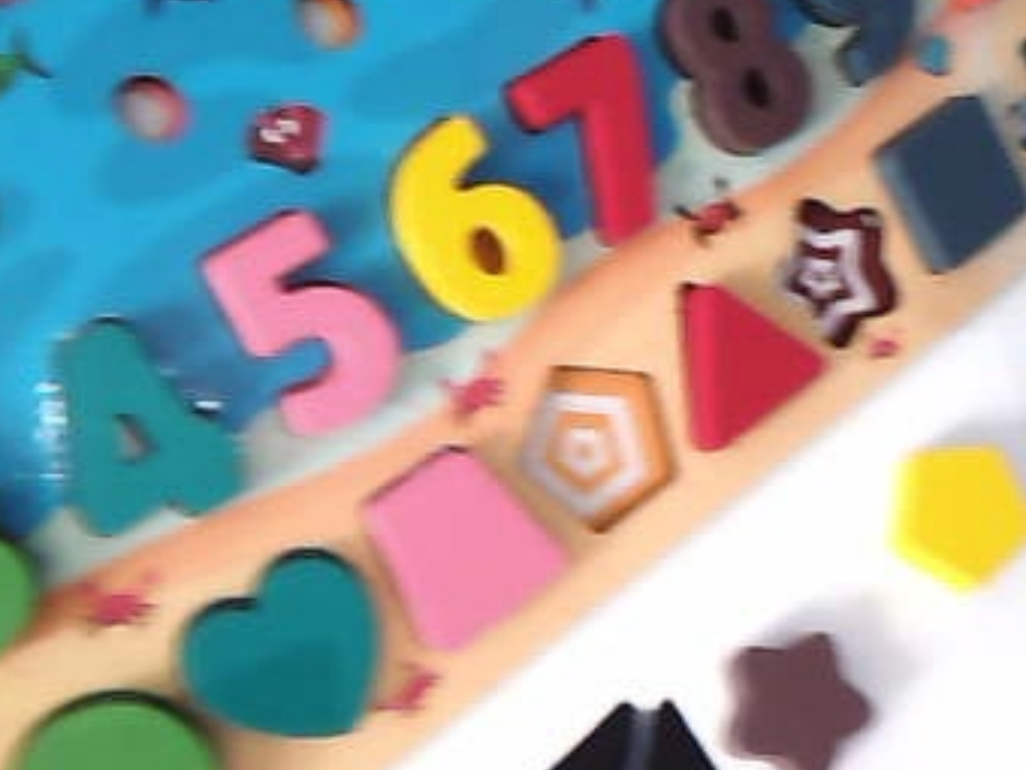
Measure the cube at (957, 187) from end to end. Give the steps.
Real size: about 2.9 cm
Opposite edges: (922, 120), (988, 246)
Apparent size = sqrt((988 - 922)^2 + (246 - 120)^2) = 142 px
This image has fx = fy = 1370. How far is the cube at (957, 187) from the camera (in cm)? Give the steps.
Depth = focal length * real size / apparent size = 1370 * 2.9 / 142 = 28.0 cm
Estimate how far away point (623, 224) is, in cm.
24.4
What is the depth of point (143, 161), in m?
0.209
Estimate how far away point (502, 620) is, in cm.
23.8
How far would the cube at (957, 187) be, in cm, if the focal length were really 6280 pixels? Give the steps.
Depth = focal length * real size / apparent size = 6280 * 2.9 / 142 = 128.3 cm
